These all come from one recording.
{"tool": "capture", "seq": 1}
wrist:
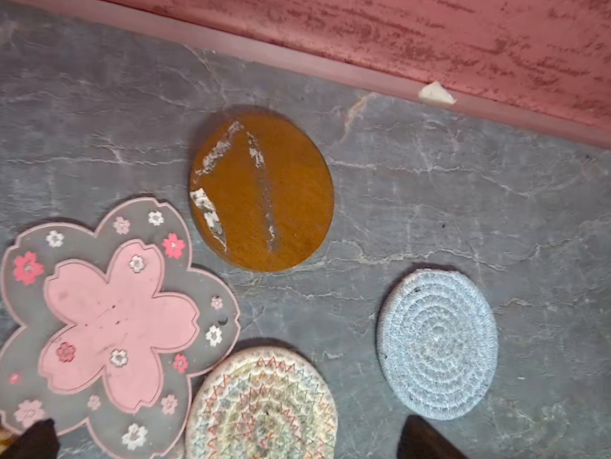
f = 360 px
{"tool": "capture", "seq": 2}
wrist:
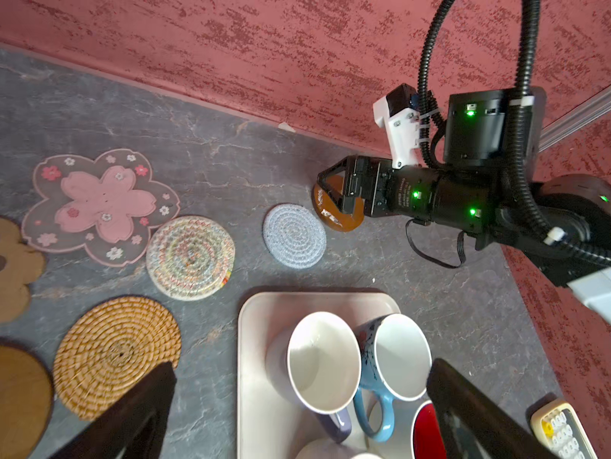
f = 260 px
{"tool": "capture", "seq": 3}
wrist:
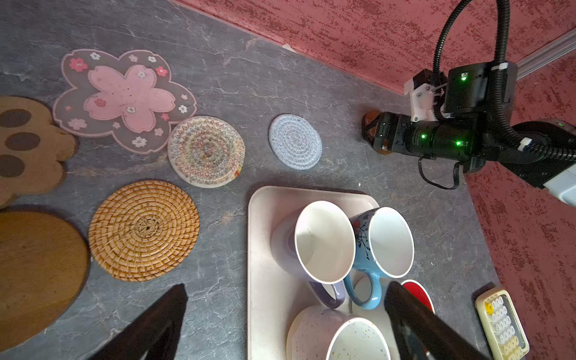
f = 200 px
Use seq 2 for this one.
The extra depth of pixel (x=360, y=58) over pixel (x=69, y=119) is 9 centimetres.
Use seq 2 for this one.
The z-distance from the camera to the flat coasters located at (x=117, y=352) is 26 centimetres.
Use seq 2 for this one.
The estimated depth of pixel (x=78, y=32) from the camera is 36 centimetres.
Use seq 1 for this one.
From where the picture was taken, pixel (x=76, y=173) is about 22 centimetres away.
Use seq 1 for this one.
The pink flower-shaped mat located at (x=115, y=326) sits 21 centimetres from the camera.
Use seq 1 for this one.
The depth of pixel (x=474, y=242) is 35 centimetres.
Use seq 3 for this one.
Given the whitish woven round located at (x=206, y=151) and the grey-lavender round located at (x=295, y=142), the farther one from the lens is the grey-lavender round.
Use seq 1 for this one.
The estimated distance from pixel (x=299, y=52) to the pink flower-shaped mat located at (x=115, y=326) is 25 centimetres.
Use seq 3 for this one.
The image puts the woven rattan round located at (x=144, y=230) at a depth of 24 centimetres.
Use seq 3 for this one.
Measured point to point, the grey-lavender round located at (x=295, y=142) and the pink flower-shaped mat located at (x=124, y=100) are 26 centimetres apart.
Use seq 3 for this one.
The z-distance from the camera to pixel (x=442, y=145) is 32 centimetres.
